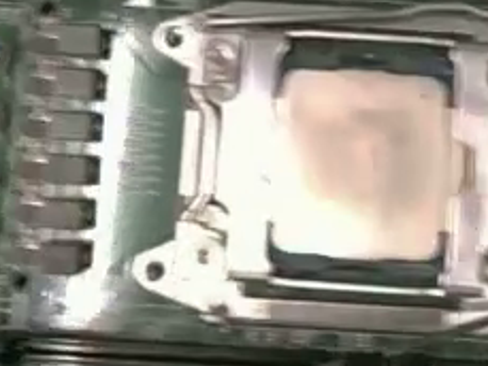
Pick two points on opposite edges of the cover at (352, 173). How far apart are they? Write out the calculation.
True size ≈ 7.5 cm
Edge pixels: (350, 331), (356, 12)
Size in pixels = √((356 - 350)² + (331 - 12)²) = 319 px
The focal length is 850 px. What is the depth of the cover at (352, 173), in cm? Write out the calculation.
Distance from the camera = focal length × true size / size in pixels = 850 × 7.5 / 319 = 20.0 cm
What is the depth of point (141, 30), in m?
0.207
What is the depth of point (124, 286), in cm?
19.9
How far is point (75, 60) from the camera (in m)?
0.205
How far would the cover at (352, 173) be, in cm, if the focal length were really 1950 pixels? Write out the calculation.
Distance from the camera = focal length × true size / size in pixels = 1950 × 7.5 / 319 = 45.8 cm
